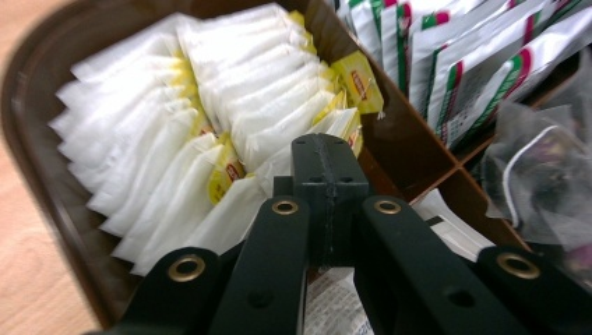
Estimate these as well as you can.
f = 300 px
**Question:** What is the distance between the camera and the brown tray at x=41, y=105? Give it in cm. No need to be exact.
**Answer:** 11

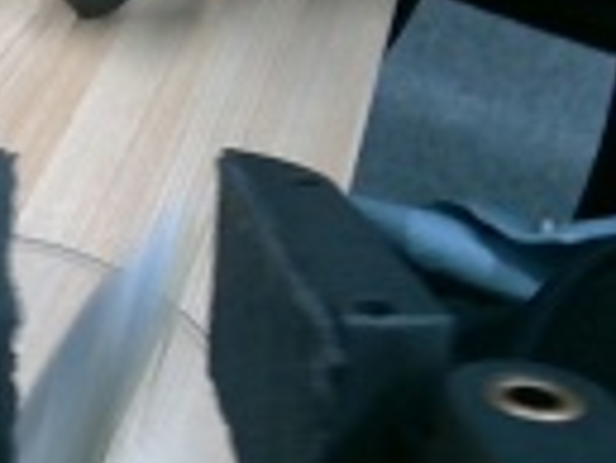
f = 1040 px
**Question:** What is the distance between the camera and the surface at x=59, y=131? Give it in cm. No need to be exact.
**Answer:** 29

